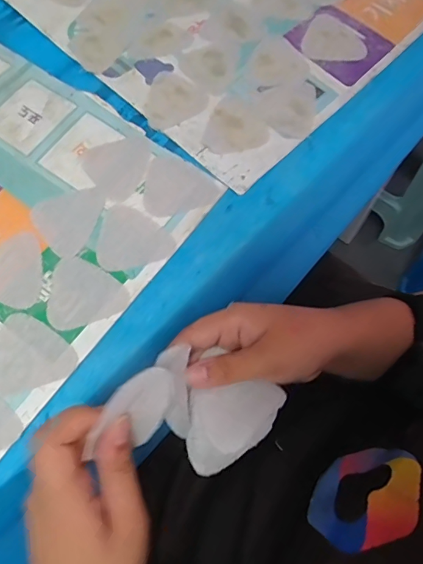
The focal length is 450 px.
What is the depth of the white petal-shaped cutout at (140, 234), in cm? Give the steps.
Edges: (96, 243), (175, 243)
Real span ~ 6.4 cm
Apparent span = 175 - 96 = 79 px
Distance from the camera = focal length * real span / apparent span = 450 * 6.4 / 79 = 36.5 cm
